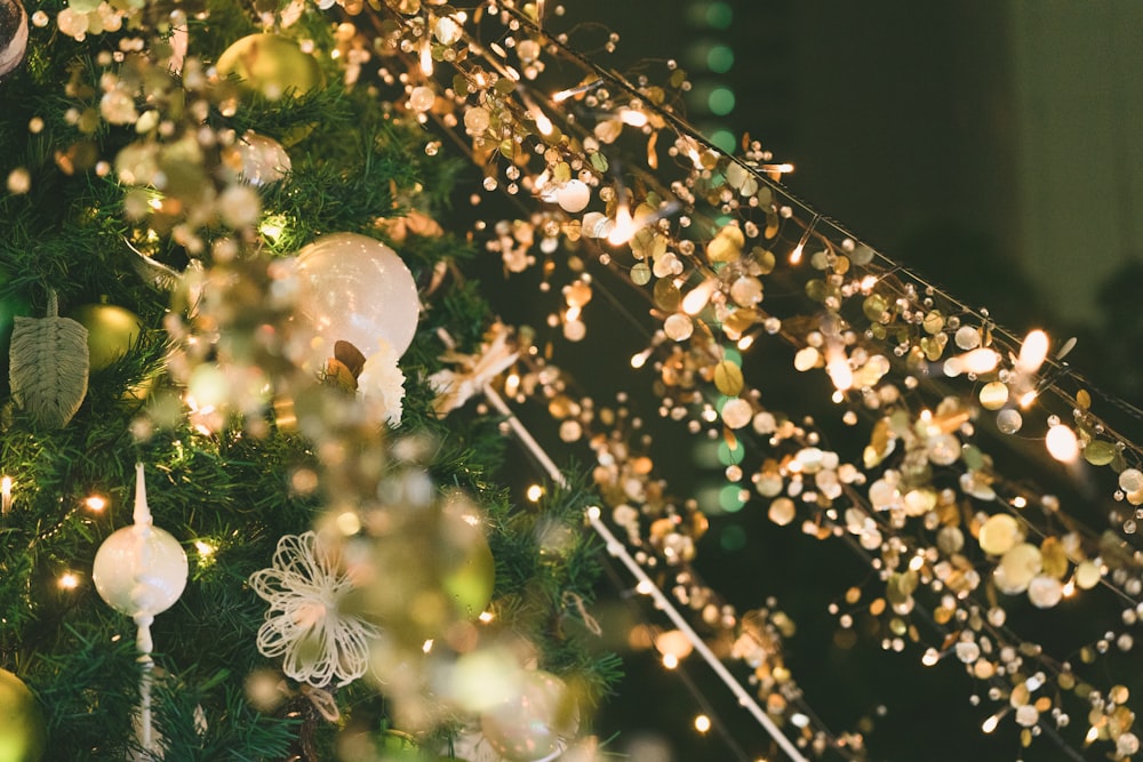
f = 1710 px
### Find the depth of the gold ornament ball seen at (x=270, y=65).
roughly 5.2 feet

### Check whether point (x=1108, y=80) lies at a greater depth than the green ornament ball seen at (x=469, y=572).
yes

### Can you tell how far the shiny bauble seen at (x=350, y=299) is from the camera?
roughly 4.9 feet

